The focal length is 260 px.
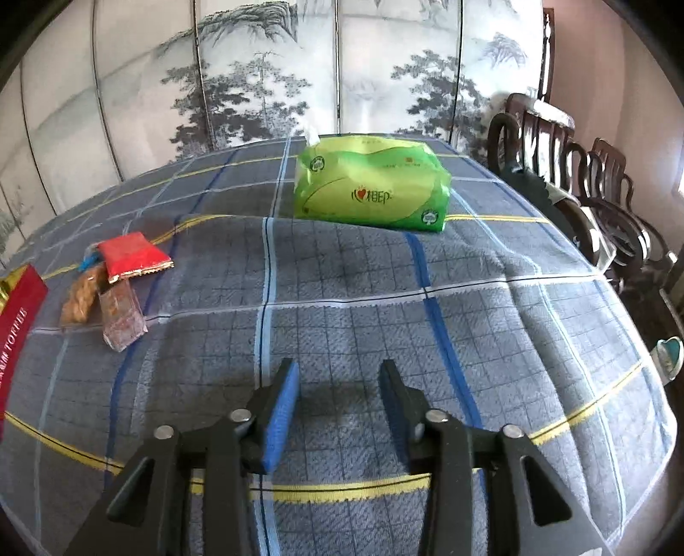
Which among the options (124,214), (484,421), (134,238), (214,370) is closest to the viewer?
(484,421)

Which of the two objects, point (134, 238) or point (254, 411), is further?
point (134, 238)

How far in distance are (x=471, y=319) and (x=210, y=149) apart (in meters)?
1.033

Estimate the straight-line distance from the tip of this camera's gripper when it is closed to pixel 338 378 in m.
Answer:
0.006

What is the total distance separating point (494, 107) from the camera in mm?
783

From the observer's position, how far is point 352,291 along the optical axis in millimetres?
171

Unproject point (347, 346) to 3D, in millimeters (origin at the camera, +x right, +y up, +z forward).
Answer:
(5, -28, 145)

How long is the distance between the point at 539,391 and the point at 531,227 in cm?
21.0

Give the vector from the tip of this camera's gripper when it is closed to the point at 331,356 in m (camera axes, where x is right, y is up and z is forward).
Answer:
(-0.005, 0.004, 0.011)

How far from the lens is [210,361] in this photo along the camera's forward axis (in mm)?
136

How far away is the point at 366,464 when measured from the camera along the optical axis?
10.1 centimetres

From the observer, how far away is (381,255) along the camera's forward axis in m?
0.177

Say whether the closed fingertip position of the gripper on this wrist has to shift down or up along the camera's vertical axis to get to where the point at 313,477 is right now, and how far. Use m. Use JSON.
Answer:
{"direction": "down", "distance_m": 0.045}

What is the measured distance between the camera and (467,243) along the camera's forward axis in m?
0.210

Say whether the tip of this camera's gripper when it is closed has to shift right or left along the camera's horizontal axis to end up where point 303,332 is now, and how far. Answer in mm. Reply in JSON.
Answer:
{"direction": "left", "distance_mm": 21}

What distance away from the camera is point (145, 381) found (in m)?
0.124

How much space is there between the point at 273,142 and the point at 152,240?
0.339m

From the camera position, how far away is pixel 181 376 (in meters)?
0.128

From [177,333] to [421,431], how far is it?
0.504ft

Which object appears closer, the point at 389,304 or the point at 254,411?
the point at 254,411

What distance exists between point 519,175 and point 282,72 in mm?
918

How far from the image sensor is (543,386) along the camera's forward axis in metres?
0.117

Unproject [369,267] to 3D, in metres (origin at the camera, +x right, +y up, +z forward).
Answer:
(0.021, 0.019, 0.176)

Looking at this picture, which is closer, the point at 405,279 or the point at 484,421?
the point at 484,421

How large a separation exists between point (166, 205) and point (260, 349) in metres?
0.284

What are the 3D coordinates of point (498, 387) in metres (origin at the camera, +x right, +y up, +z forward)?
(0.091, -0.051, 0.122)

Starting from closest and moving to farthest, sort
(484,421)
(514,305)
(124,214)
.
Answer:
(484,421)
(514,305)
(124,214)
